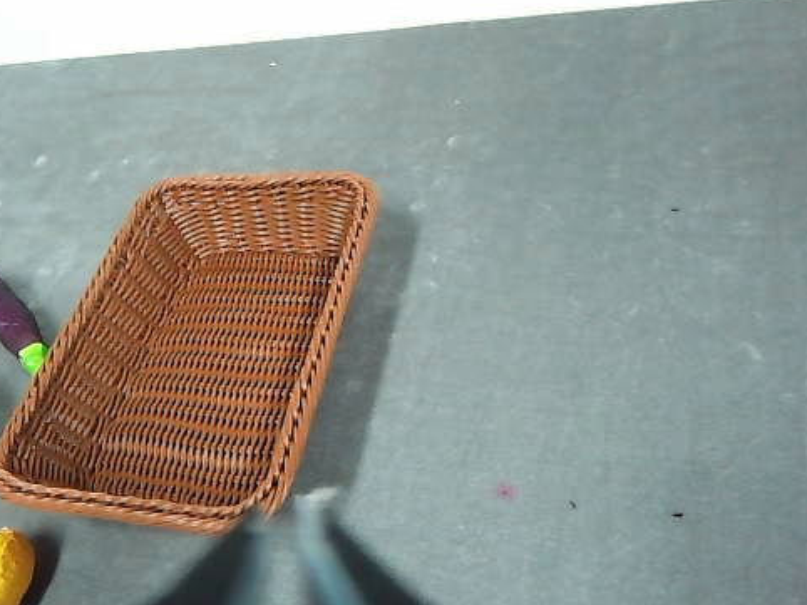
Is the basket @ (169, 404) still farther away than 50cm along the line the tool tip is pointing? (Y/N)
N

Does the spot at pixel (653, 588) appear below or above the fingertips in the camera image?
below

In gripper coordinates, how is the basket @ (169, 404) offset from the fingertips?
left: 86mm, down: 133mm and forward: 360mm

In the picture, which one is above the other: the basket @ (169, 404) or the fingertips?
the basket @ (169, 404)

